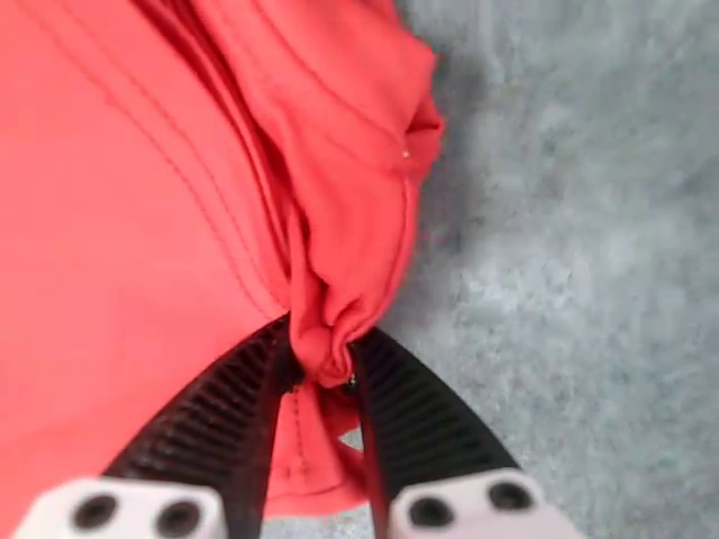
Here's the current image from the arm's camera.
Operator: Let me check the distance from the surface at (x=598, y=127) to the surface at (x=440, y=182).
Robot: ~3.7 centimetres
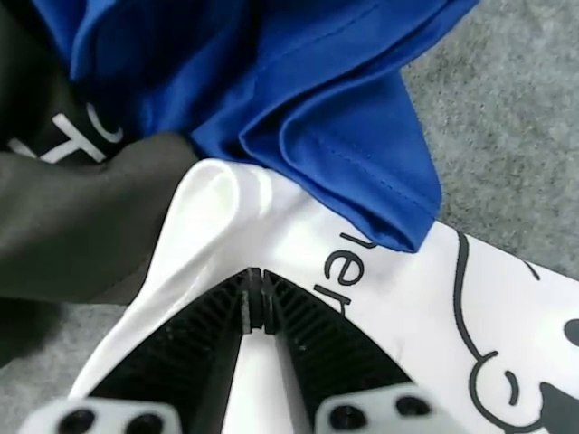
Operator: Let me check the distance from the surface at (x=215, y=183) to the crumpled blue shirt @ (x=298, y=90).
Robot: ~3.4 centimetres
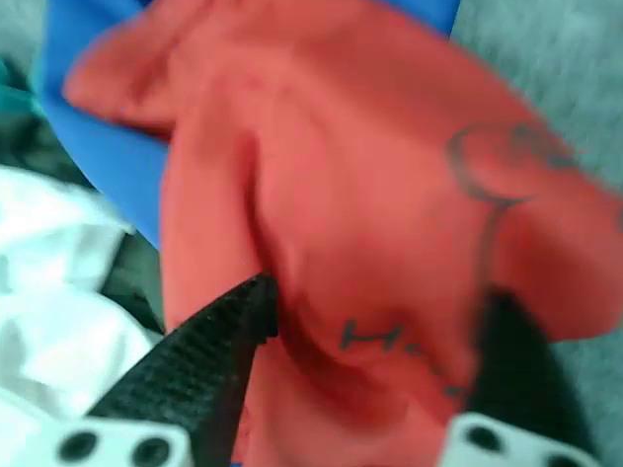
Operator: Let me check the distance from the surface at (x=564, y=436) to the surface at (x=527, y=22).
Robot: ~18.6 centimetres
